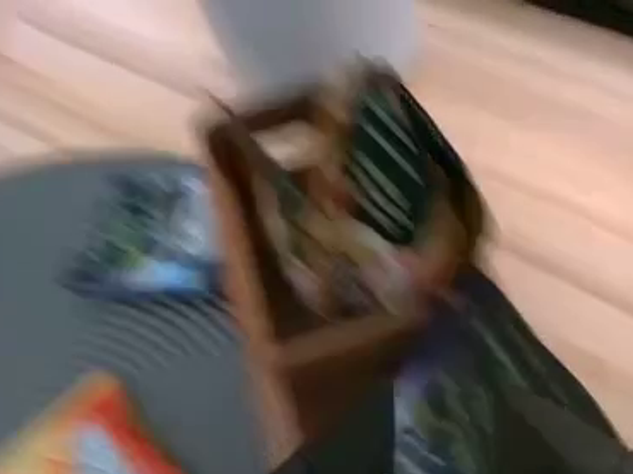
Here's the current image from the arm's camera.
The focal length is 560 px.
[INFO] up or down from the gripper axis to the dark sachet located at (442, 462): down
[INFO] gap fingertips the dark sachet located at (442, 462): 25 millimeters
